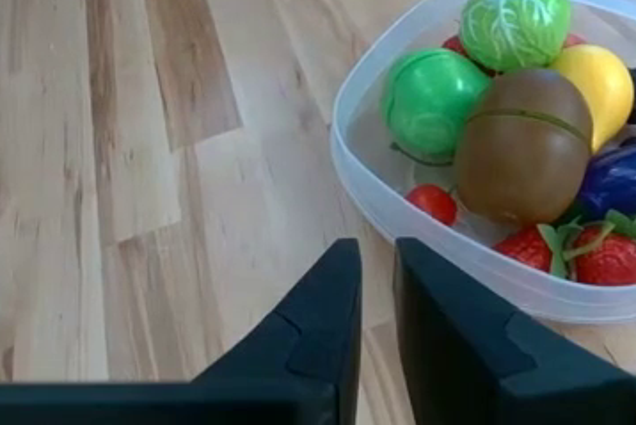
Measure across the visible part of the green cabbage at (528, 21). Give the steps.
Physical size ≈ 4.7 cm
Edges: (461, 21), (569, 21)
Size in pixels = 569 - 461 = 108 px
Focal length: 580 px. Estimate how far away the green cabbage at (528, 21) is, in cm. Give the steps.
Depth = focal length * physical size / size in pixels = 580 * 4.7 / 108 = 25.2 cm
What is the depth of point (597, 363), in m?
0.061
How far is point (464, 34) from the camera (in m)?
0.272
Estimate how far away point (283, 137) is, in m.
0.325
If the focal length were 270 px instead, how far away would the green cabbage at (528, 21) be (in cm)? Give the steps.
Depth = focal length * physical size / size in pixels = 270 * 4.7 / 108 = 11.8 cm
